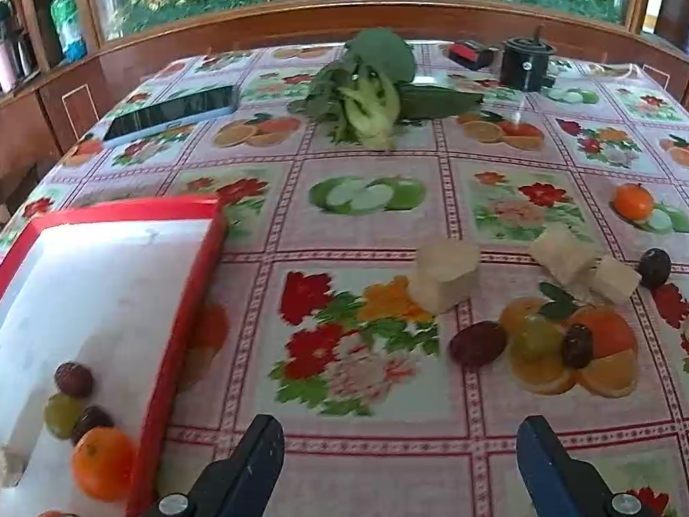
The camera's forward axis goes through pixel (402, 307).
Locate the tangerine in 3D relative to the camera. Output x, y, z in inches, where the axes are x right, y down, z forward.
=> [7.3, -3.4, 11.1]
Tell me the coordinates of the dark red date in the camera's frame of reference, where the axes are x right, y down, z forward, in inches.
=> [1.5, 0.6, 8.0]
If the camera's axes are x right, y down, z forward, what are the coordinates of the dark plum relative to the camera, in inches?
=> [6.7, -1.2, 9.4]
